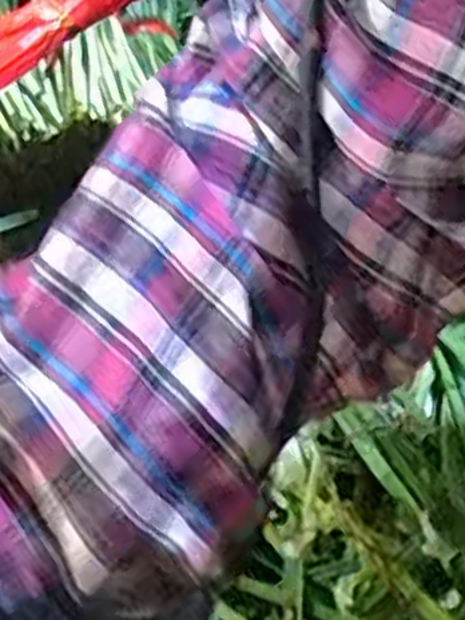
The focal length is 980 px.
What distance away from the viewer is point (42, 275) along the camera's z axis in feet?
0.843

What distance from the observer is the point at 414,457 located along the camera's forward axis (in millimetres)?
412

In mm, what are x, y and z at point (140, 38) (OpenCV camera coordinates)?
(-74, -220, 780)

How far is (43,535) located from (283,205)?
0.104 metres

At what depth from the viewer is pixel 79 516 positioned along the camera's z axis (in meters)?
0.234

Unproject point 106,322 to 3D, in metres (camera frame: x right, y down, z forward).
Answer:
(-0.031, 0.003, 0.243)

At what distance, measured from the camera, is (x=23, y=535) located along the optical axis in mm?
240

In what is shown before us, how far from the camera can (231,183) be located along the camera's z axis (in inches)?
10.05

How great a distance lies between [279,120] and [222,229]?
0.035 m

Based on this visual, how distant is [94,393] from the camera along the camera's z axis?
23.9cm

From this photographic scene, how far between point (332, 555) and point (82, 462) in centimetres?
20.6

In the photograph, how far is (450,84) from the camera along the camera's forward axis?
0.245 m

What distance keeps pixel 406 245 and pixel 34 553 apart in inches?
5.22

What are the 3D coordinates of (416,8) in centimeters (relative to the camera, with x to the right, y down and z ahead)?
(4.5, -7.4, 23.6)

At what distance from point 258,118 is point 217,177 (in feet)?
0.067

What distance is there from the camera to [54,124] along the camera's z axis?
0.718 m

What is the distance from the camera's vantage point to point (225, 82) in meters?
0.262

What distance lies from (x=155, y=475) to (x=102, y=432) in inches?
0.77
